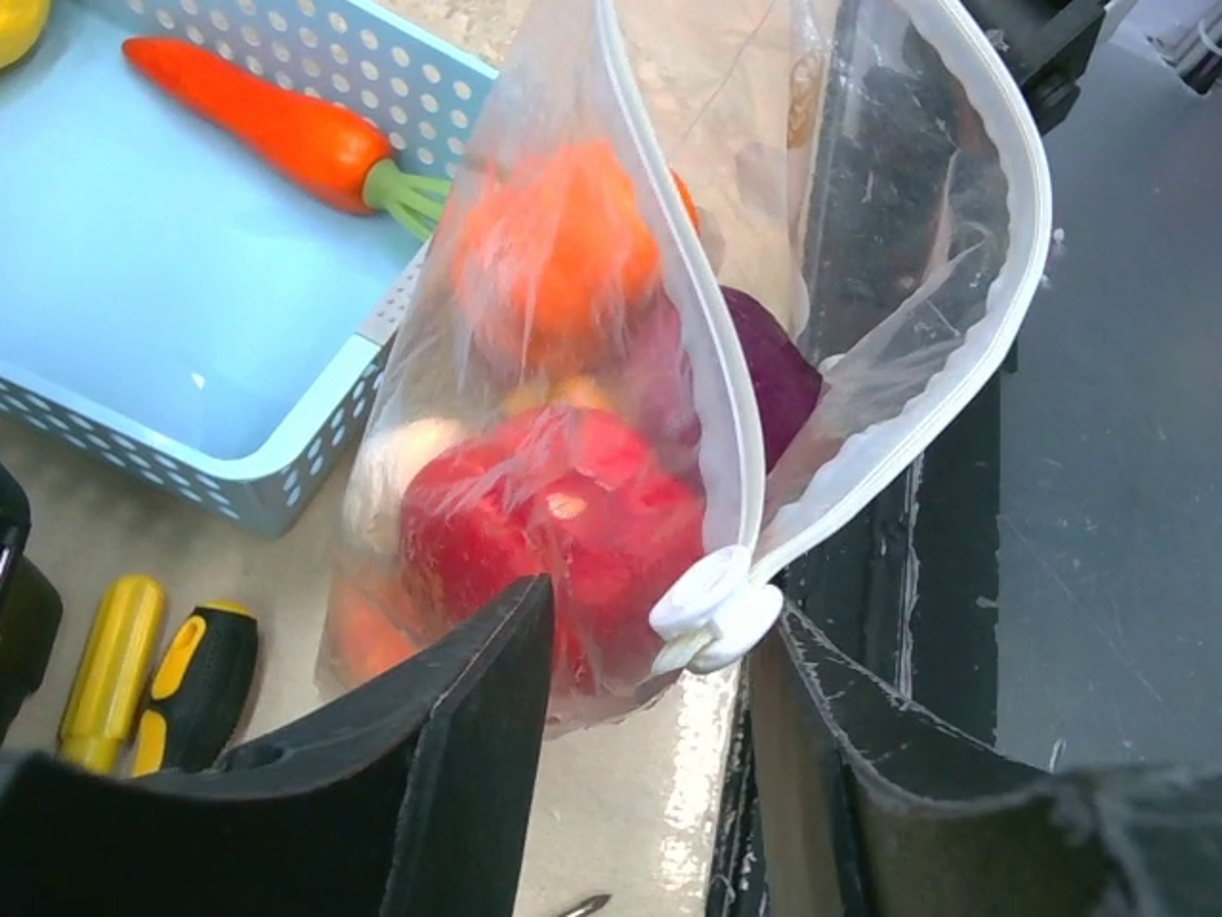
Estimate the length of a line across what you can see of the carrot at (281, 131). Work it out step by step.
Real span ≈ 3.4 cm
Edge pixels: (263, 158), (305, 96)
Span in pixels = √((305 - 263)² + (158 - 96)²) = 75 px
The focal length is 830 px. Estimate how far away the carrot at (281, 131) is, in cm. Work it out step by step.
Distance = focal length × real span / span in pixels = 830 × 3.4 / 75 = 37.6 cm
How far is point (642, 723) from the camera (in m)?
0.338
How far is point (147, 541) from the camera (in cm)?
30.8
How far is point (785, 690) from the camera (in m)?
0.097
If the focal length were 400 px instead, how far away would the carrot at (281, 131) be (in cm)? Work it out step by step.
Distance = focal length × real span / span in pixels = 400 × 3.4 / 75 = 18.1 cm
